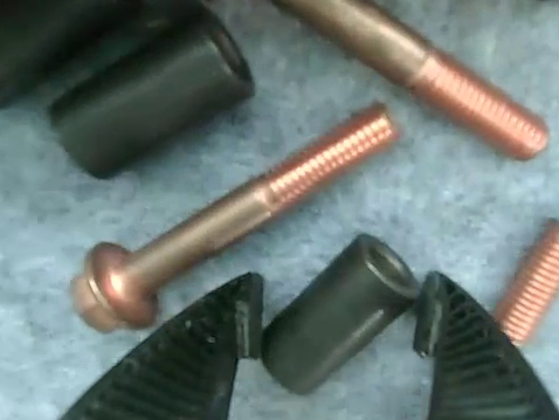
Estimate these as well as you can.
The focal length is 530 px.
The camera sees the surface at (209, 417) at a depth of 8.7 centimetres.
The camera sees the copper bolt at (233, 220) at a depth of 10.4 centimetres.
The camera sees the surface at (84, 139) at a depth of 9.3 centimetres.
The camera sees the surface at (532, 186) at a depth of 10.4 centimetres.
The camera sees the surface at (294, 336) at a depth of 11.1 centimetres.
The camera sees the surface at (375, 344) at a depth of 12.3 centimetres.
